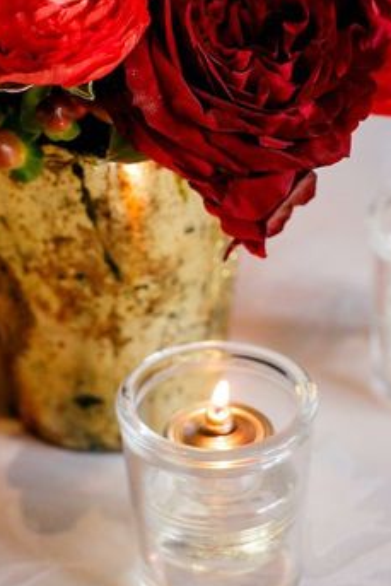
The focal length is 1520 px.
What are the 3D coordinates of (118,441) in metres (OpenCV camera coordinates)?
(-0.03, 0.06, 0.66)

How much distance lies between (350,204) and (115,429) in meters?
0.25

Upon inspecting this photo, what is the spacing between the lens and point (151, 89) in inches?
20.3

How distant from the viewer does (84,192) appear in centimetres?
59

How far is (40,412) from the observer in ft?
2.17

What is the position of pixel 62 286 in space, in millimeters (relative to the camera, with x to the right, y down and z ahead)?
(-55, -3, 624)

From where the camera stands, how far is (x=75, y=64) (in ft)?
1.62

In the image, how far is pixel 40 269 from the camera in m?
0.62

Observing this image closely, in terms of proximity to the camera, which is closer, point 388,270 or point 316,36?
point 316,36

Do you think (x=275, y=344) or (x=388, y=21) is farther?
(x=275, y=344)

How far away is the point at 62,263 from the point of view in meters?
0.62

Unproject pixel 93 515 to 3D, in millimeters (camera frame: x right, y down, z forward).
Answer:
(-42, 90, 629)

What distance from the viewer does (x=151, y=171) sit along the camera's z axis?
60 centimetres

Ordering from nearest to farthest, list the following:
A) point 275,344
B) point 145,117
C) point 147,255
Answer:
point 145,117
point 147,255
point 275,344

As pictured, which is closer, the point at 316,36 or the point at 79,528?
the point at 316,36

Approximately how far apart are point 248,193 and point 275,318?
23 centimetres

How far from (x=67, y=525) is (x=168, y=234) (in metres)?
0.12

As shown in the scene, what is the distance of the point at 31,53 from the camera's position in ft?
1.62

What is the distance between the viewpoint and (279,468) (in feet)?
1.85

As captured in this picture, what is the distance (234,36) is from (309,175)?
6 centimetres

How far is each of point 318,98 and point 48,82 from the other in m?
0.10

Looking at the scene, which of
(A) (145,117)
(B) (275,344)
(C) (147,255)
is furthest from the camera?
(B) (275,344)

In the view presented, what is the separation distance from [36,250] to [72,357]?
0.05 m
